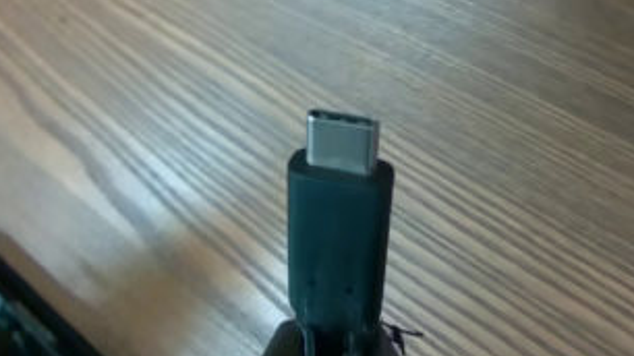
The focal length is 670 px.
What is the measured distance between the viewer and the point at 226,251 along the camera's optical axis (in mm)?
385

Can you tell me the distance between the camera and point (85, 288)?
1.486 ft

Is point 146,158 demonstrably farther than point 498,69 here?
Yes

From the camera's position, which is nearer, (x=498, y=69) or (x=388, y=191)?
(x=388, y=191)

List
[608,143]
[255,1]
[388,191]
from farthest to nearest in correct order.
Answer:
[255,1] → [608,143] → [388,191]

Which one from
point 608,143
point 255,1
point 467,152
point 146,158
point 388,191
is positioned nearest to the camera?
point 388,191

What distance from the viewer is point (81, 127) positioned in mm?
436

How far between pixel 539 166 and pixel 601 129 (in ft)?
0.10

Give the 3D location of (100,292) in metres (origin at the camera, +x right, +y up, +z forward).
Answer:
(-0.139, -0.073, 0.445)

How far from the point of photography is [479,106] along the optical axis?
11.67 inches

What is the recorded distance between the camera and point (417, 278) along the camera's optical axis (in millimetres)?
323

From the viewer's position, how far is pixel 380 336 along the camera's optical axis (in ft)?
0.29

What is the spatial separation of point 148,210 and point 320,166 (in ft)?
1.14

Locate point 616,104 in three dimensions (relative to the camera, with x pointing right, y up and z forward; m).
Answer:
(0.121, 0.030, 0.266)

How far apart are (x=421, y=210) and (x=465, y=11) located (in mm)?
94

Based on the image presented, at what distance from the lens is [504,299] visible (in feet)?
0.99

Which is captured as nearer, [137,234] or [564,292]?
[564,292]

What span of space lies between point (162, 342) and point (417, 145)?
0.21 meters

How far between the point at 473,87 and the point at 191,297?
0.21m

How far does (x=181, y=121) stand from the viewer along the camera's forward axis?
39.0 cm

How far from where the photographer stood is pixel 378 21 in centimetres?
31.6

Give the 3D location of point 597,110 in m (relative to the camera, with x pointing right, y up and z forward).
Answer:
(0.115, 0.028, 0.270)

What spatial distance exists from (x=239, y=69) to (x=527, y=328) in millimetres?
194
